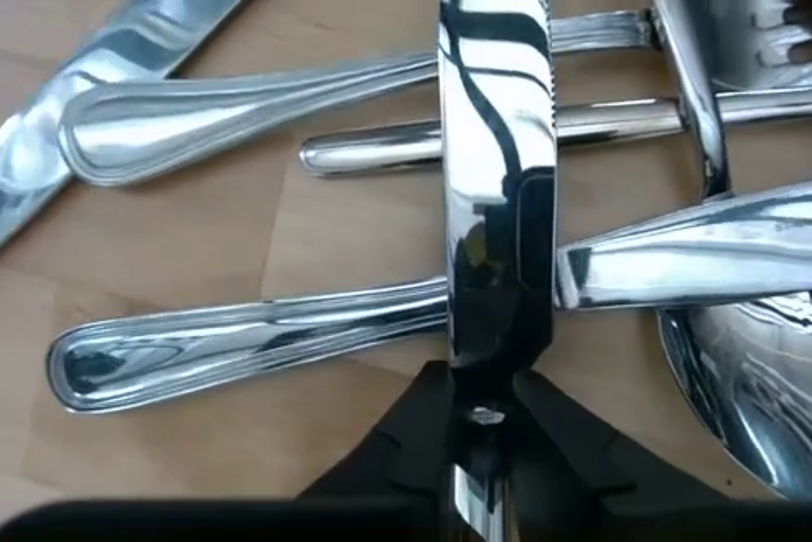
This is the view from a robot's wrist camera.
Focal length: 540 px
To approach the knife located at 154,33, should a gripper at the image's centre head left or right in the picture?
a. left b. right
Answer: a
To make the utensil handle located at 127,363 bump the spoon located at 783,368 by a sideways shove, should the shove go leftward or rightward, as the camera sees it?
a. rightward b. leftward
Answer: a
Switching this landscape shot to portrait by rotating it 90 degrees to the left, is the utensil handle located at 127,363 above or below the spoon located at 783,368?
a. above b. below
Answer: b
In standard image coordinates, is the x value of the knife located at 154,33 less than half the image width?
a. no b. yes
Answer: b
